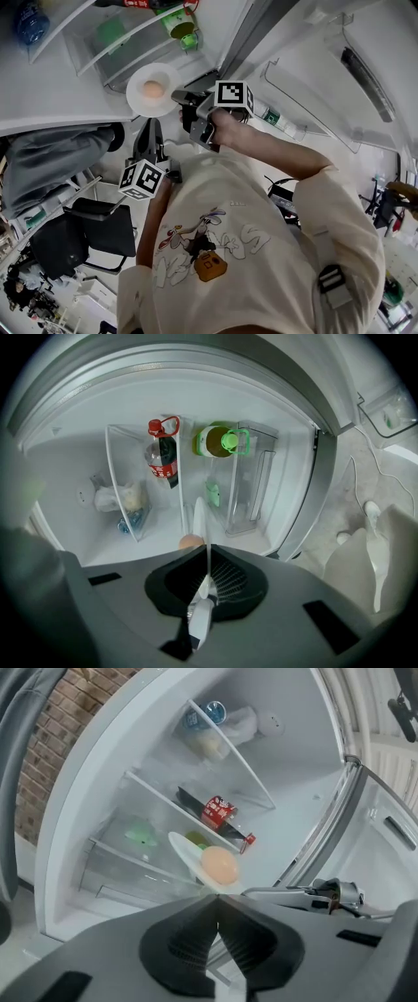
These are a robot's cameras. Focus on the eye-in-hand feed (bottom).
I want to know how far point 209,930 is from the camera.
98 mm

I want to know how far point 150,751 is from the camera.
395 mm

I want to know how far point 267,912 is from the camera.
72 mm

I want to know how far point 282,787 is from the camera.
445 mm

